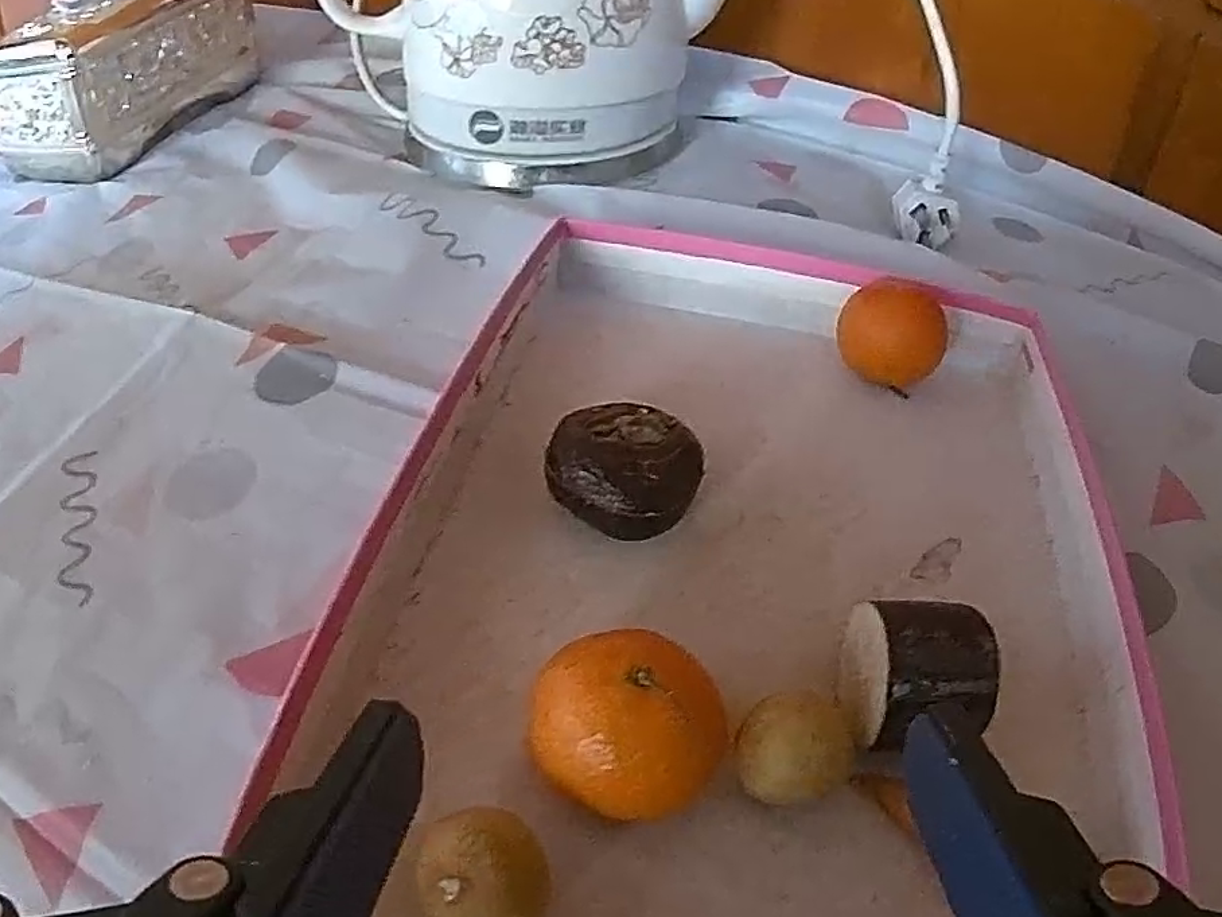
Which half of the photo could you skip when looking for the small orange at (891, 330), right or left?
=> Left.
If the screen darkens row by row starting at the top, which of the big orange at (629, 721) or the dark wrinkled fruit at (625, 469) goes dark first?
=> The dark wrinkled fruit.
